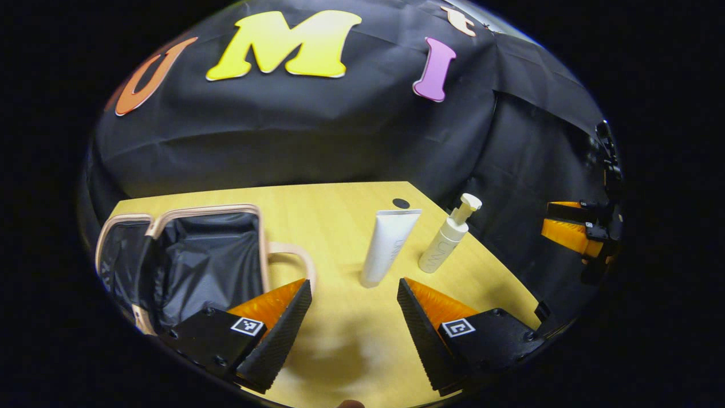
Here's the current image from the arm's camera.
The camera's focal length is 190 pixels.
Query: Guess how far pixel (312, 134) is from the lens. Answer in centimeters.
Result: Maybe 40.4cm.
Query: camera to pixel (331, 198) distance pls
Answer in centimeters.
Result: The camera is 46.8cm from pixel (331, 198).
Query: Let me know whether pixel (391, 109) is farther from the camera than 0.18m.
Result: Yes
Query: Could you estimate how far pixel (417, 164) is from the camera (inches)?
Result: Pixel (417, 164) sits about 23.9in away.
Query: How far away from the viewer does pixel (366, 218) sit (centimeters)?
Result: Maybe 43.7cm.
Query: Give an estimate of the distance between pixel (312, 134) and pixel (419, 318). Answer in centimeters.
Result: About 44.6cm.
